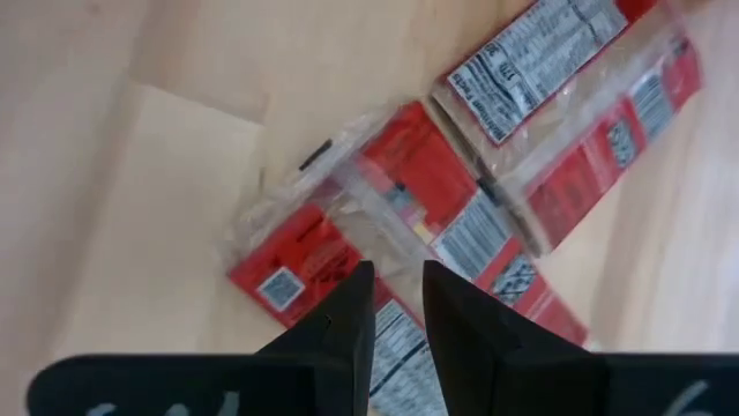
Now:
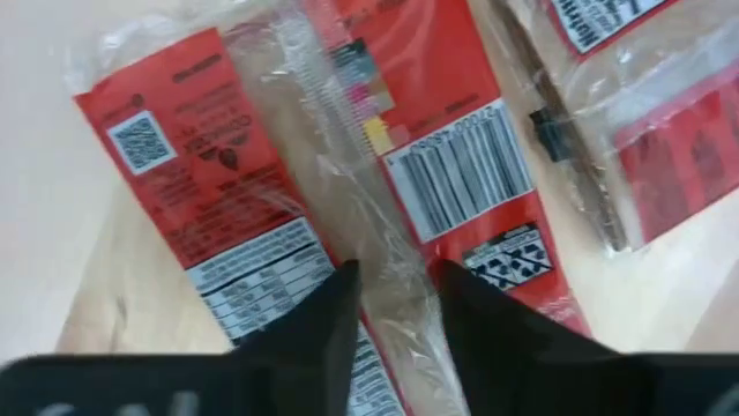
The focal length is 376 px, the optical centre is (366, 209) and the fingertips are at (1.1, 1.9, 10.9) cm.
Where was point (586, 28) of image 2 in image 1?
[497, 129]
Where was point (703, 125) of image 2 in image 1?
[568, 176]
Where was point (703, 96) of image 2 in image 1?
[564, 159]
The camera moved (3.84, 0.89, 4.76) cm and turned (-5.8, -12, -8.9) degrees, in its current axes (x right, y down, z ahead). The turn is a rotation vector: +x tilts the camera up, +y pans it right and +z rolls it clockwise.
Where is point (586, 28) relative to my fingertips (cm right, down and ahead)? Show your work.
Same point in image 1: (497, 129)
Lens distortion: small
Corrected for the turn = (497, 129) rotated by (5.8, 12, 8.9) degrees = (615, 108)
Disparity in y = 108 - 28 = 80 px
Pixels from centre = 108 - 209 = -101 px
Depth = (focal length × move down - pixels from centre × move ahead) / disparity = (376 × 0.89 - (-101) × 4.76) / 80 = (334.64 - (-480.76)) / 80 = 815.4 / 80 = 10.2 cm
Right of the camera = (x - centre x) × depth / focal length = (586 - 366) × 10.2 / 376 = 6.0 cm
Down from the camera = (y - centre y) × depth / focal length = (28 - 209) × 10.2 / 376 = -4.9 cm
Offset = (right, down, depth) - fingertips = (6.0, -4.9, 10.2) - (1.1, 1.9, 10.9) = (4.9, -6.8, -0.7) cm
Is that point where the fingertips would close? no
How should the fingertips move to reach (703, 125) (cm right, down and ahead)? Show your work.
Same point in image 1: (568, 176)
Lens distortion: small
Corrected for the turn = (568, 176) rotated by (5.8, 12, 8.9) degrees = (694, 173)
Disparity in y = 173 - 125 = 48 px
Pixels from centre = 173 - 209 = -36 px
Depth = (focal length × move down - pixels from centre × move ahead) / disparity = (376 × 0.89 - (-36) × 4.76) / 48 = (334.64 - (-171.36)) / 48 = 506 / 48 = 10.5 cm
Right of the camera = (x - centre x) × depth / focal length = (703 - 366) × 10.5 / 376 = 9.4 cm
Down from the camera = (y - centre y) × depth / focal length = (125 - 209) × 10.5 / 376 = -2.3 cm
Offset = (right, down, depth) - fingertips = (9.4, -2.3, 10.5) - (1.1, 1.9, 10.9) = (8.3, -4.2, -0.4) cm
Is that point where the fingertips would close? no
